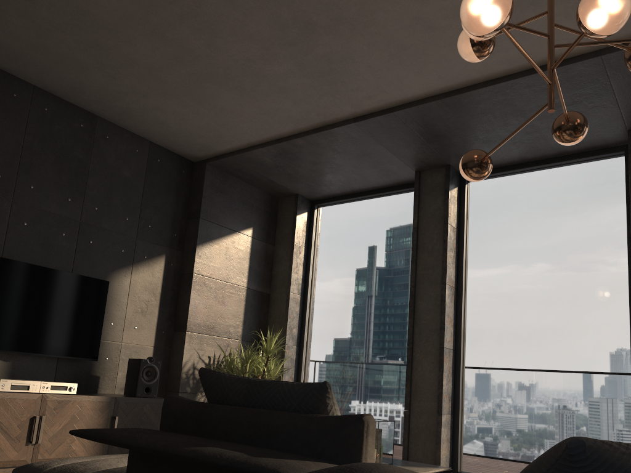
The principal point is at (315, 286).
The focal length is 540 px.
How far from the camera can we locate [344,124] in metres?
4.74

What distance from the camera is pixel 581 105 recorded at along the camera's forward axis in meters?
4.13

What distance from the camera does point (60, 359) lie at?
4618 mm

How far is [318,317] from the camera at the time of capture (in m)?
6.34

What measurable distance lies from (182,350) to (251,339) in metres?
0.97

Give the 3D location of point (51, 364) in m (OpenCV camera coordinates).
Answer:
(-2.21, 0.66, 4.55)

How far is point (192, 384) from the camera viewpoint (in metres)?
5.49

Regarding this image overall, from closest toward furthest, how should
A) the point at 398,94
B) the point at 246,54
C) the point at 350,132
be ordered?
the point at 246,54 → the point at 398,94 → the point at 350,132

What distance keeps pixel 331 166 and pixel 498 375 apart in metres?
2.63

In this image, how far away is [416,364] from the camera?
5199 mm

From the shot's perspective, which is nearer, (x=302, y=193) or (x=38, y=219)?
(x=38, y=219)

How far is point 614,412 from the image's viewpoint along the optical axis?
4377 millimetres

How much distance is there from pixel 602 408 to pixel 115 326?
428 cm

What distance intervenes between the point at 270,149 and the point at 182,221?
1.23m

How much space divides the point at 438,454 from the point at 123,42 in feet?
13.8

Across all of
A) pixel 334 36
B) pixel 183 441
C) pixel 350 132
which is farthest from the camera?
pixel 350 132

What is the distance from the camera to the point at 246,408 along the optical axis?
1545 millimetres

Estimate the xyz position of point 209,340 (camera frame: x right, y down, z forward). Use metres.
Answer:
(-1.11, 0.57, 5.70)

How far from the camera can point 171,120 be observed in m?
5.00

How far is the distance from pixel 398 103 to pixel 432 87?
1.15ft

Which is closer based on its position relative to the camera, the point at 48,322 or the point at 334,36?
the point at 334,36

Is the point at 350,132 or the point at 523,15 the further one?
the point at 350,132

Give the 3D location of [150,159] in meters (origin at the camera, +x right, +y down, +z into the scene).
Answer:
(-1.66, -1.27, 5.45)
